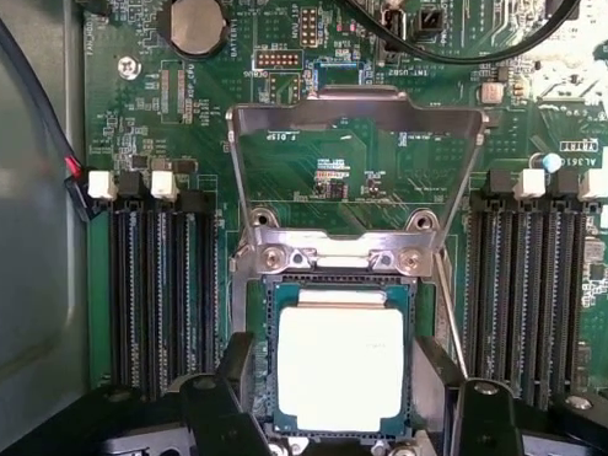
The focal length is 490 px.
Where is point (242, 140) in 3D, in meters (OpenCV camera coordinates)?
(-0.022, -0.031, 0.168)

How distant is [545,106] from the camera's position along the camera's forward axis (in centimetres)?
16.4

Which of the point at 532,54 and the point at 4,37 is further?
the point at 532,54

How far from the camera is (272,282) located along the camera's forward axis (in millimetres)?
168

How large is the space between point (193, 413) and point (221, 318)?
0.267ft

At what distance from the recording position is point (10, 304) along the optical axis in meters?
0.136

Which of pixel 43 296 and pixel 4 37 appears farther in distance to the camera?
pixel 43 296

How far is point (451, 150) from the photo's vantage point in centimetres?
16.6

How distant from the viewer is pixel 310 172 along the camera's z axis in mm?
169

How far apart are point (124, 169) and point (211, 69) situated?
1.85 inches

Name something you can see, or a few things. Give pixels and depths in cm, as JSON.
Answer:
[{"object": "cpu", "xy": [342, 368], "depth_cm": 16.7}]

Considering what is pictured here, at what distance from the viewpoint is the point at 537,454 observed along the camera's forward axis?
0.095 meters

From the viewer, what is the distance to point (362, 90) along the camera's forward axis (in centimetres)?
10.6

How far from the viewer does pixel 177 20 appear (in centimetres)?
16.0

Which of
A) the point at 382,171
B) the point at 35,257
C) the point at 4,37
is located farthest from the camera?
the point at 382,171

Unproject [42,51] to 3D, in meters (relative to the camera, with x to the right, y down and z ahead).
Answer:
(-0.082, -0.056, 0.148)

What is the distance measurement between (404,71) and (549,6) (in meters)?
0.053

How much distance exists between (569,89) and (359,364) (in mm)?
118
